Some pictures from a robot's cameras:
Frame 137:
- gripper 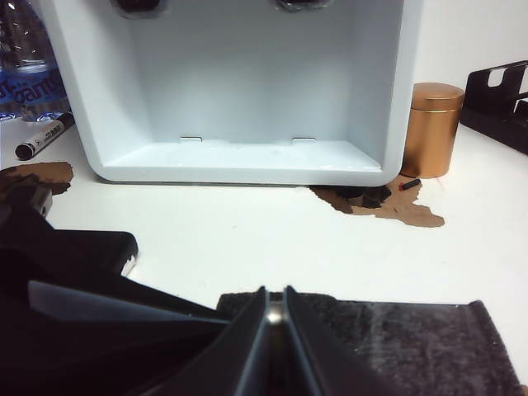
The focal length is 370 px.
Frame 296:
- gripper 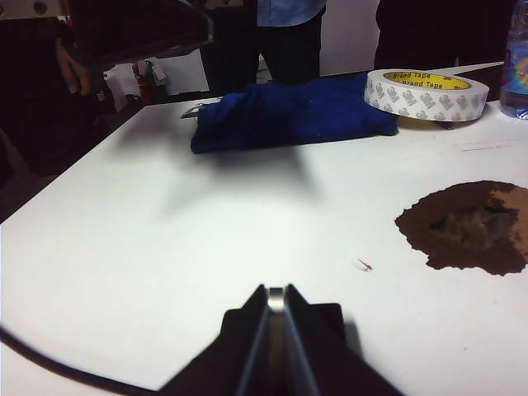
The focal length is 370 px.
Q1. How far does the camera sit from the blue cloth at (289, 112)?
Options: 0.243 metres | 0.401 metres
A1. 0.401 metres

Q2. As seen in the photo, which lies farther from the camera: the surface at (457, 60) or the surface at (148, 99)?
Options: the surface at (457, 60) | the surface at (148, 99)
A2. the surface at (148, 99)

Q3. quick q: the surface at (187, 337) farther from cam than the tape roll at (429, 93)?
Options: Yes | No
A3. No

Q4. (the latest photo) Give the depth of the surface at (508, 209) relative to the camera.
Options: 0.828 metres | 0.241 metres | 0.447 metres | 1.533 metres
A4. 0.241 metres

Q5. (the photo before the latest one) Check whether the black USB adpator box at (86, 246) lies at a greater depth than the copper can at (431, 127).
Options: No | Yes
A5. No

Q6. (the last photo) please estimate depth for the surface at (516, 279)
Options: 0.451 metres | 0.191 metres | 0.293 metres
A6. 0.191 metres

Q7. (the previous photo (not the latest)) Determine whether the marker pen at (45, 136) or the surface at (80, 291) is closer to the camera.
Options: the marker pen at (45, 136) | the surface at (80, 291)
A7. the surface at (80, 291)

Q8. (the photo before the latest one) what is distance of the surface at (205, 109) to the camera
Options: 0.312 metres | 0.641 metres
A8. 0.312 metres

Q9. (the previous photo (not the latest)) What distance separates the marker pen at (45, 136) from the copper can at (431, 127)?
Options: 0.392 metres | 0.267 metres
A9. 0.392 metres

